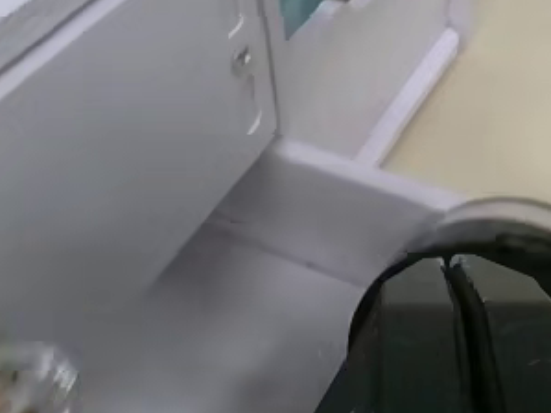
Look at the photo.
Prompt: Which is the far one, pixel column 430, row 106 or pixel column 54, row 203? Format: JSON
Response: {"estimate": "pixel column 430, row 106"}

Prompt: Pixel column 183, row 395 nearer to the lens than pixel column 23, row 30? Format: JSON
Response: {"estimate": false}

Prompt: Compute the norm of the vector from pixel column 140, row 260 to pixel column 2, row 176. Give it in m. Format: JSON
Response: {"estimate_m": 0.033}

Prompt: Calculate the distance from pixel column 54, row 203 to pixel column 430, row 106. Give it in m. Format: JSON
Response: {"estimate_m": 0.172}

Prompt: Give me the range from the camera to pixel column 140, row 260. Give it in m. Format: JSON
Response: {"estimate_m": 0.120}

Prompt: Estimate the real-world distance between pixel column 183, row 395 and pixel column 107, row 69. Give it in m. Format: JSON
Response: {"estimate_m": 0.086}

